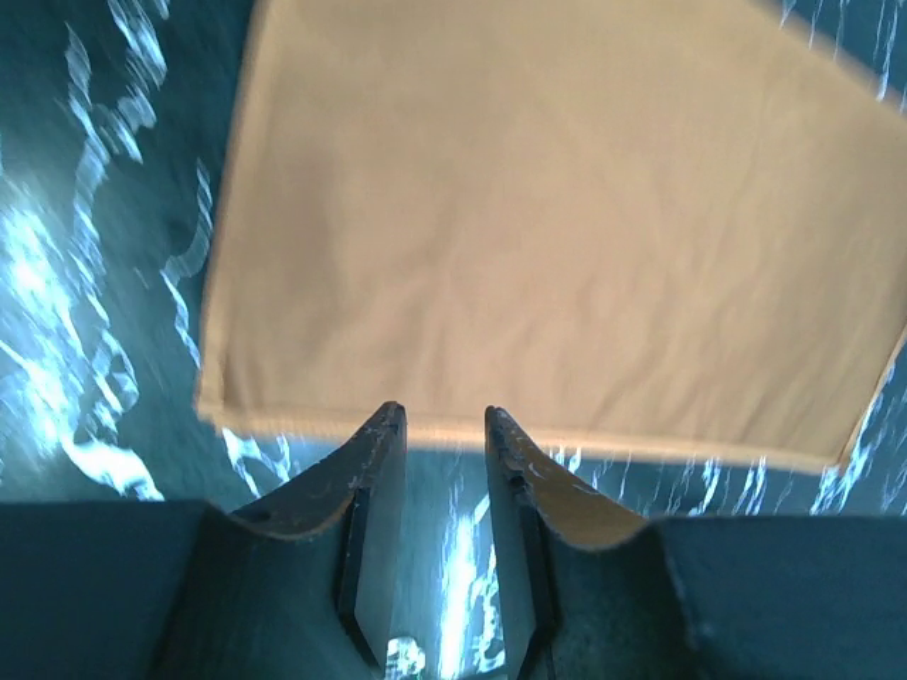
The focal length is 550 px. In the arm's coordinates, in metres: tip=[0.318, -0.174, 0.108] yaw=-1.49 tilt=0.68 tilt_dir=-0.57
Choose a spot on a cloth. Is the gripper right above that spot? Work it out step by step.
Cloth: pixel (610, 220)
Where the gripper would land: (348, 320)
Gap right in the image ~ 0.132 m
Gap up in the image ~ 0.036 m
Image right, in the arm's axes = (cos(yaw), sin(yaw)) = (cos(-1.49), sin(-1.49)) = (0.081, -0.997)
Image up, in the arm's axes = (-sin(yaw), cos(yaw)) = (0.997, 0.081)
Move = gap right * image right + gap up * image up = 0.132 * (0.081, -0.997) + 0.036 * (0.997, 0.081) = (0.047, -0.129) m
Target = tip + move = (0.318, -0.174) + (0.047, -0.129) = (0.365, -0.303) m
Distance to move = sqrt(0.047**2 + (-0.129)**2) = 0.137 m
Lined up (within 0.02 m)? 0.137 >= 0.02, so no
